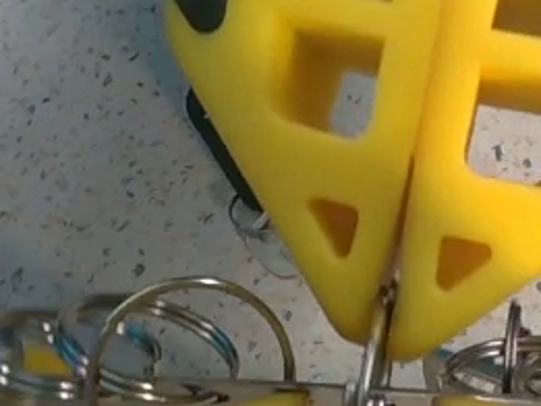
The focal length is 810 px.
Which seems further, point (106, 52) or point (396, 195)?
point (106, 52)

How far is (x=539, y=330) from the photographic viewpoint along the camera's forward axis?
21.1 centimetres

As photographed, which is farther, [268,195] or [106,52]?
[106,52]

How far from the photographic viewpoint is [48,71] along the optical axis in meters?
0.281

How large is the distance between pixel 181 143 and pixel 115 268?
44mm

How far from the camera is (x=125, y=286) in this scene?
24.0 centimetres

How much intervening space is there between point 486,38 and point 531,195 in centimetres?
1.5

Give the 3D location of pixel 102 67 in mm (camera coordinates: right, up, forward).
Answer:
(-56, 46, 278)

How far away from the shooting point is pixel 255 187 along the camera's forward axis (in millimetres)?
82

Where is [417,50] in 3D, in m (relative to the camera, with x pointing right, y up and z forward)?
(0.013, 0.013, 0.070)

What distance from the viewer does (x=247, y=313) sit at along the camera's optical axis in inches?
8.98

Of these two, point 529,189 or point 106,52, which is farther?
point 106,52

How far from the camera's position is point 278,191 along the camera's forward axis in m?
0.080

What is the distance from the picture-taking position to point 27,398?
0.322 feet

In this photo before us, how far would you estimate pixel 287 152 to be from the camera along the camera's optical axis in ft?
0.257

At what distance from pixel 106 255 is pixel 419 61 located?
0.187 metres

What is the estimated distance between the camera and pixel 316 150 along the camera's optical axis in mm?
77

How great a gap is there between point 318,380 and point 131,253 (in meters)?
0.068

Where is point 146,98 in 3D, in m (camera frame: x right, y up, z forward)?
(-0.040, 0.035, 0.268)

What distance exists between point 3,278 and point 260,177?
0.186 meters
